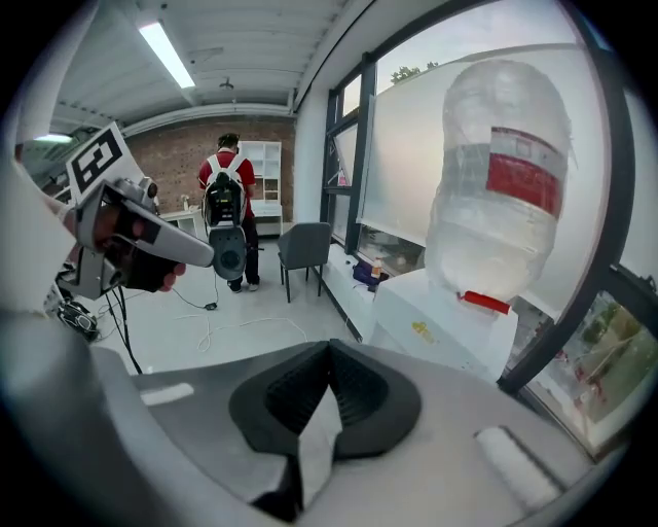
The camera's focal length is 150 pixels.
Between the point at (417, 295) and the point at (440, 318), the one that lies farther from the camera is the point at (417, 295).
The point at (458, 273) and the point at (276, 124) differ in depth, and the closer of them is the point at (458, 273).
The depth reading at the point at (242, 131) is 80.0 in.
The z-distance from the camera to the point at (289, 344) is 41.6 in.
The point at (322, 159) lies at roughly 78.6 in from the camera.
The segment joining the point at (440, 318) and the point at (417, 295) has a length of 2.7 in.
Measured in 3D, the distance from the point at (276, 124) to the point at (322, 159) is 55.5 in.
